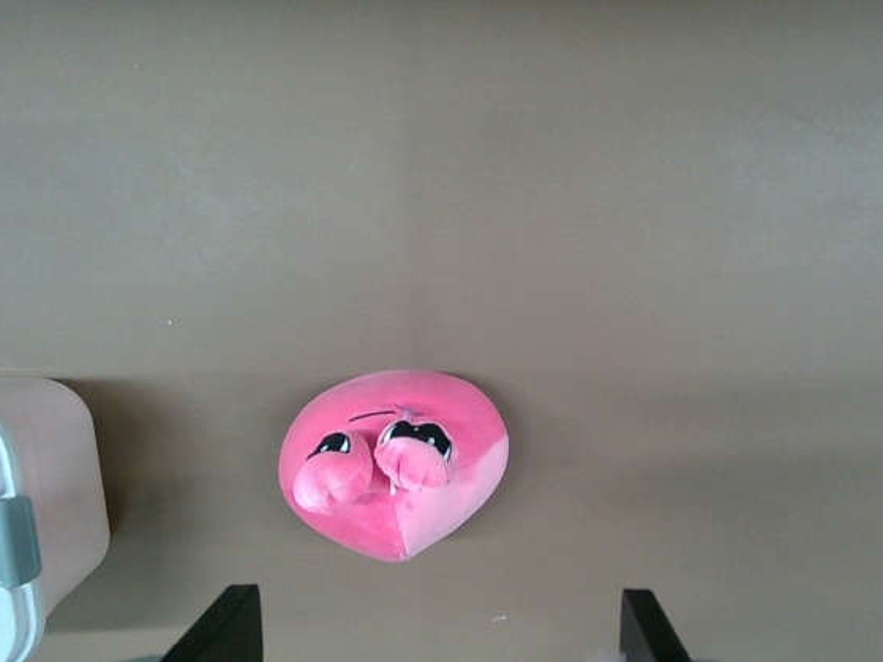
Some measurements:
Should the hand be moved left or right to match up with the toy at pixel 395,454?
left
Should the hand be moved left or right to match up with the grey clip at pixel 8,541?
left
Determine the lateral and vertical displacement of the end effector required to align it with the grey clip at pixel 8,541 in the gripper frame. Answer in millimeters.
left by 323mm, down by 82mm
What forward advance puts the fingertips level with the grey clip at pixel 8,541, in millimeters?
around 255mm
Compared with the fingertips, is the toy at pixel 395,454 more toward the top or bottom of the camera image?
top
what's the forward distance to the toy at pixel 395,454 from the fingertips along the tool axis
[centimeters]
around 22.9cm
